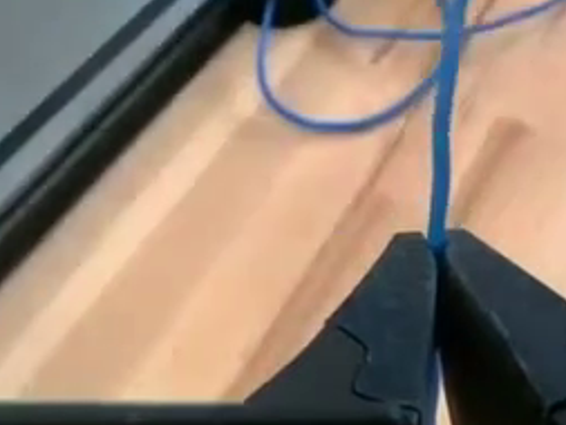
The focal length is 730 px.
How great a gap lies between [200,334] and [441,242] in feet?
0.825

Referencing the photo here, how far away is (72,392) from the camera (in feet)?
1.102

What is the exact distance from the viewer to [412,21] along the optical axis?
0.442 m

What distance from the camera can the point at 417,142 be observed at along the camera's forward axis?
38.0 centimetres

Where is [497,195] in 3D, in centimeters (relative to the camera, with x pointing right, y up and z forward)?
(10.5, 0.8, 34.6)

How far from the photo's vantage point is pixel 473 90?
394 millimetres

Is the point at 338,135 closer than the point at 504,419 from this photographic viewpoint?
No

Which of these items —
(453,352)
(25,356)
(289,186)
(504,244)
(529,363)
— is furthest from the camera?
(289,186)

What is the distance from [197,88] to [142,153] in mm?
57

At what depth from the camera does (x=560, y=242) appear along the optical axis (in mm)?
321

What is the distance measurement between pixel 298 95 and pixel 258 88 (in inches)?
1.10

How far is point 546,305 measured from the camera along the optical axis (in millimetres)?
77

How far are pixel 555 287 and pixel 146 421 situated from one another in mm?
300

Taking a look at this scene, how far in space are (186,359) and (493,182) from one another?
0.167 meters

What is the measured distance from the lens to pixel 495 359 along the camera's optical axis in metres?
0.072

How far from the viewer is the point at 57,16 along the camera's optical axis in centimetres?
221.5

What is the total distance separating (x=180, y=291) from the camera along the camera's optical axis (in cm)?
35.6

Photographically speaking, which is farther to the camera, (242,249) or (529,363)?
(242,249)

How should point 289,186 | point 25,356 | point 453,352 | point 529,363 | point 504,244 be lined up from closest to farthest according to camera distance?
1. point 529,363
2. point 453,352
3. point 504,244
4. point 25,356
5. point 289,186

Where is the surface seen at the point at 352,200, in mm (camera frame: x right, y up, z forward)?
(36, 7, 367)

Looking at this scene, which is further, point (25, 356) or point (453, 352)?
point (25, 356)

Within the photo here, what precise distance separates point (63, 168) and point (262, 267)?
0.131 metres

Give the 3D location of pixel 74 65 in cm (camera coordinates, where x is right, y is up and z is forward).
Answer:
(-56.8, 40.7, 203.4)
